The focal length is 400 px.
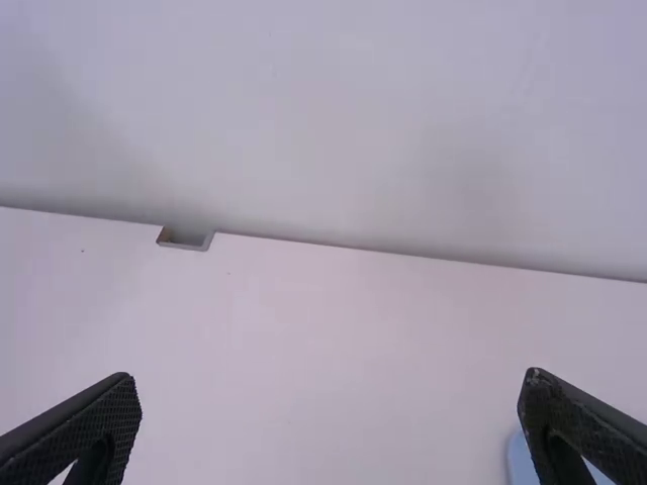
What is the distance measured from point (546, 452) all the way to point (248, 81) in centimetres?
35.2

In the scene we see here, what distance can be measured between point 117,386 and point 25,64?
0.423 m

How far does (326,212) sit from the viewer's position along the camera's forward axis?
0.464 metres

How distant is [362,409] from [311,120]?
0.886 ft

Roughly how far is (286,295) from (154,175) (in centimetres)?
20.9

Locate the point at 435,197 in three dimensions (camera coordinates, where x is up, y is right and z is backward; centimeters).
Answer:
(5.3, 11.8, -42.5)

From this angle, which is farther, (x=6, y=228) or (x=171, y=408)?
(x=6, y=228)

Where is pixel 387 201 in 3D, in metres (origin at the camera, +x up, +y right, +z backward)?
(0.051, 0.070, -0.439)

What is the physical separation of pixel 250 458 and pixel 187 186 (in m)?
0.299

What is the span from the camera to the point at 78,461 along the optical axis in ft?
0.267

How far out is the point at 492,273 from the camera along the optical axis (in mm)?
457

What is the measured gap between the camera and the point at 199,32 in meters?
0.328

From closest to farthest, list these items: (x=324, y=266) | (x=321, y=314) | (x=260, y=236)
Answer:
1. (x=321, y=314)
2. (x=324, y=266)
3. (x=260, y=236)

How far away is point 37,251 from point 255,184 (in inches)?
10.53

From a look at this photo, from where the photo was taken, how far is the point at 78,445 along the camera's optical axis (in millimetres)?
74

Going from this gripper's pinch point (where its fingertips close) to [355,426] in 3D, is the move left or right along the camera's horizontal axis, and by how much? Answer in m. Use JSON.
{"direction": "right", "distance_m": 0.026}

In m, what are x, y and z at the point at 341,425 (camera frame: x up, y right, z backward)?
(-0.156, 0.014, -0.344)

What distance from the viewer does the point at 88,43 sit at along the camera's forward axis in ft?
1.144

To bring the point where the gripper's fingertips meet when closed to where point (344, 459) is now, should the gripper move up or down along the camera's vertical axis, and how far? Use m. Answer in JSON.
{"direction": "down", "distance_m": 0.141}

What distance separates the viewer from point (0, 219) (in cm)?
48.8

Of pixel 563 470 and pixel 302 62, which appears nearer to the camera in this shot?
pixel 563 470

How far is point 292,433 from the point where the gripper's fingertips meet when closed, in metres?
0.276

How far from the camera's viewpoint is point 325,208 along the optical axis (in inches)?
18.12

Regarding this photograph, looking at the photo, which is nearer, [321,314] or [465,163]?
[465,163]

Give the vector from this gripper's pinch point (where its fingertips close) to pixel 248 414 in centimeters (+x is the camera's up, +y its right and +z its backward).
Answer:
(-11.3, -6.8, -25.3)

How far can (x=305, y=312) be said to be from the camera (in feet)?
1.368

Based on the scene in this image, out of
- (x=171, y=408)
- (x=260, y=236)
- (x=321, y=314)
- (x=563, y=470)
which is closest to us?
(x=563, y=470)
